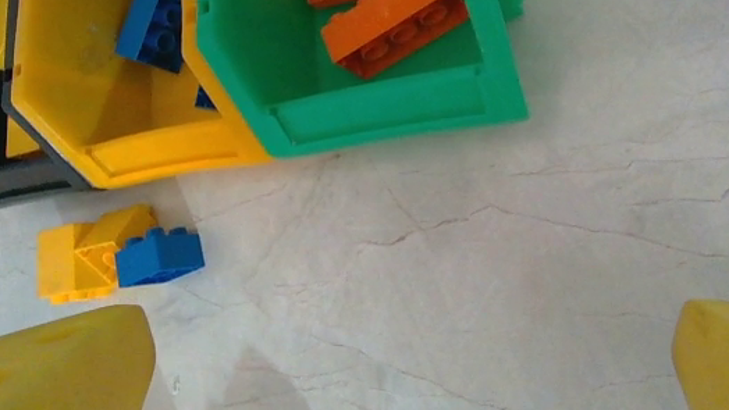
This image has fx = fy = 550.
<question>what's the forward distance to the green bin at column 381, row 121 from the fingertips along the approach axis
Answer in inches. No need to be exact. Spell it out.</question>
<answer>Five inches</answer>
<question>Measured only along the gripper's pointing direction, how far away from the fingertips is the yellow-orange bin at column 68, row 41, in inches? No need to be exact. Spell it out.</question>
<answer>Eight inches</answer>
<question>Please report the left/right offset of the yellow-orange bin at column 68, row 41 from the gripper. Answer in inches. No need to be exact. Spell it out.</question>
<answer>Left seven inches</answer>
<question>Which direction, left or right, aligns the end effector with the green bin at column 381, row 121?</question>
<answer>Left</answer>
